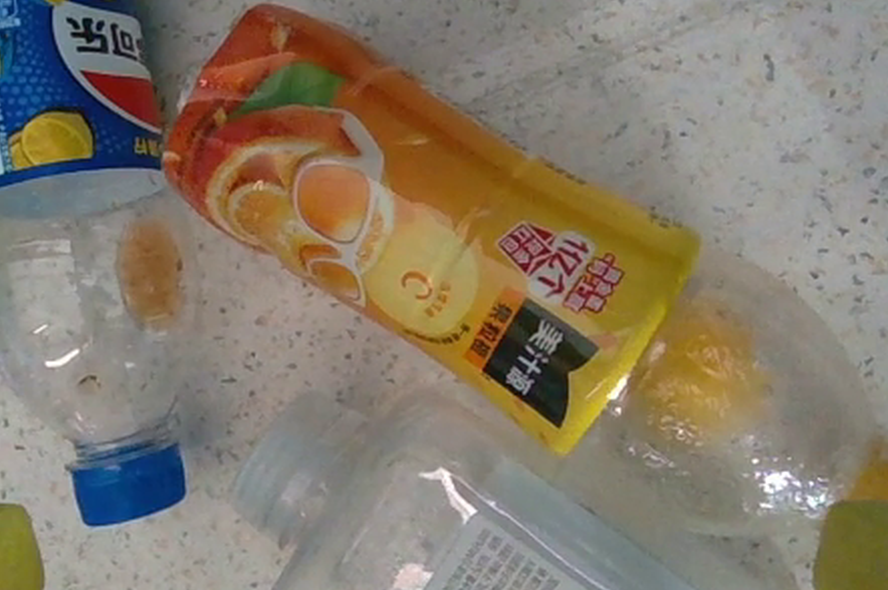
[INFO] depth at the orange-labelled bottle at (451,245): 6.9 inches
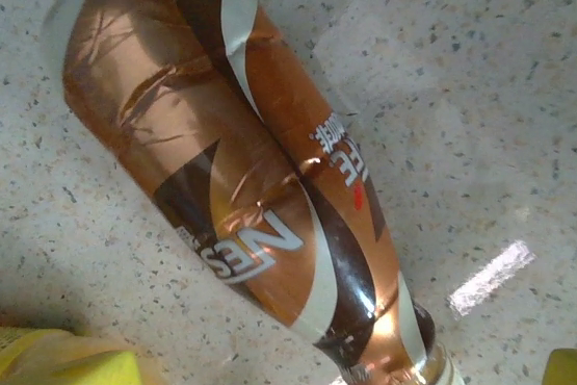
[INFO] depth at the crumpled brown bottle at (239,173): 3.8 inches
